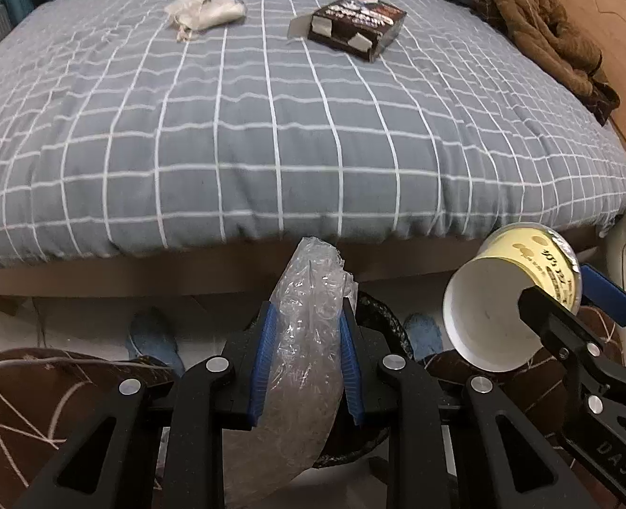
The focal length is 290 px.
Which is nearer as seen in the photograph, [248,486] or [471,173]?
[248,486]

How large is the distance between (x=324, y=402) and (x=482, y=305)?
9.9cm

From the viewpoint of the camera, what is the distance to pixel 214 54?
0.260 meters

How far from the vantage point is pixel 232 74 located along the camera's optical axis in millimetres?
241

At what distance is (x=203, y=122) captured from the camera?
203mm

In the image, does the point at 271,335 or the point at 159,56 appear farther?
the point at 159,56

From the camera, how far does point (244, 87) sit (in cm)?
22.9

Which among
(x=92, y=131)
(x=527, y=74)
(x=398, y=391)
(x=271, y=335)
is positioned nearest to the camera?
(x=398, y=391)

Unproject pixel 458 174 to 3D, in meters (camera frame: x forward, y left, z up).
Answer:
(0.250, -0.142, 0.076)

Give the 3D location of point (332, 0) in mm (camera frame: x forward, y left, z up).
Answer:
(398, -43, 485)

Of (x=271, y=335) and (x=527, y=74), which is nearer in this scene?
(x=271, y=335)

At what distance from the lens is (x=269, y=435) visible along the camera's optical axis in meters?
0.102

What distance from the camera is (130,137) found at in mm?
188

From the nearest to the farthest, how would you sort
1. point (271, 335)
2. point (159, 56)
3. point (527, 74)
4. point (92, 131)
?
point (271, 335), point (92, 131), point (159, 56), point (527, 74)

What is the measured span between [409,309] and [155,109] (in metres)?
0.698

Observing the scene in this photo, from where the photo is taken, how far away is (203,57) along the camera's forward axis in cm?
25.4

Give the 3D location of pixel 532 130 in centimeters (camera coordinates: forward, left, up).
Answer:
(32.0, -33.9, 18.4)

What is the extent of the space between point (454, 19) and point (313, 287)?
867 mm

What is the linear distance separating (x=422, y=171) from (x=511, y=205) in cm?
13.9

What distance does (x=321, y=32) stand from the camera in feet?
0.913

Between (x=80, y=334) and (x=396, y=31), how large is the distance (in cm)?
93.3

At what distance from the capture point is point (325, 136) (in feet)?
0.713

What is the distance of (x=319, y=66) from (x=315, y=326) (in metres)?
0.278
